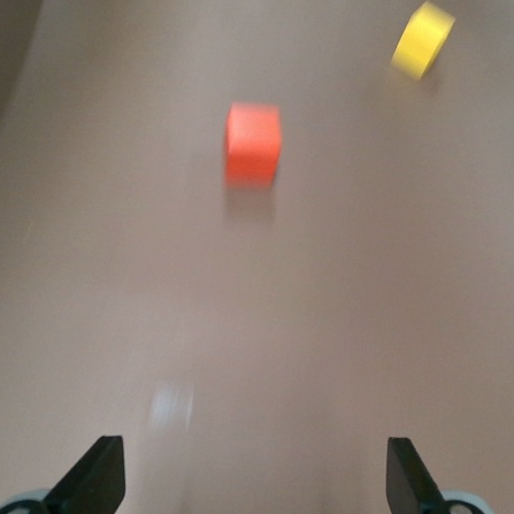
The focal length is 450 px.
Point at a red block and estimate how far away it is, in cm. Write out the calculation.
Position in the image: (252, 127)
Endpoints: (225, 145), (281, 145)
Size in the image = 281 - 225 = 56 px
True size ≈ 5.2 cm
Distance from the camera = focal length · true size / size in the image = 450 · 5.2 / 56 = 41.8 cm
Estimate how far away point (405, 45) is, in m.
0.592
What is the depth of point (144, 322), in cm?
36.9
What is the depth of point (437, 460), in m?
0.367
